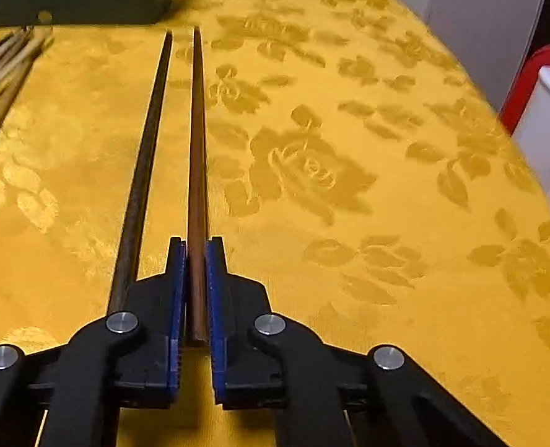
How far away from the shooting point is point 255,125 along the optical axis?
0.199m

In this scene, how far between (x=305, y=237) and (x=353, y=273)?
0.081 ft

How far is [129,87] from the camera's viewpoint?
8.18 inches

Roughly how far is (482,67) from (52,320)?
38.45 inches

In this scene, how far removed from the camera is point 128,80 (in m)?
0.212

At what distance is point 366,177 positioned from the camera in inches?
7.26

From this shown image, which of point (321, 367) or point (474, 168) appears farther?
point (474, 168)

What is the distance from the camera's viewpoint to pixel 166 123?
189 mm

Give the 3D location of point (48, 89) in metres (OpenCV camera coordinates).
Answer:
(-0.140, -0.081, 0.196)

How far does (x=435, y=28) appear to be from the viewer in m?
0.720

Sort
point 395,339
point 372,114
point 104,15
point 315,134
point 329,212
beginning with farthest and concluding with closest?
point 104,15, point 372,114, point 315,134, point 329,212, point 395,339

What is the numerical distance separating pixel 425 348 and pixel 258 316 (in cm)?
8.0

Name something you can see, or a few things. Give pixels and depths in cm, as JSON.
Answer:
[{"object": "brown chopstick", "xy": [197, 148], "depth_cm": 17.8}, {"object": "black chopstick", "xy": [147, 148], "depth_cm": 17.3}]

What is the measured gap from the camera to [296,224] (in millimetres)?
159

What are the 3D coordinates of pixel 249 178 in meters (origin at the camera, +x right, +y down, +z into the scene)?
(-0.011, -0.020, 0.172)

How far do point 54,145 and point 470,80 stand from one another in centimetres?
31.7

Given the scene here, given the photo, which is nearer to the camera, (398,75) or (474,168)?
(474,168)

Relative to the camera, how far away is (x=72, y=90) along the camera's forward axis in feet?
0.653
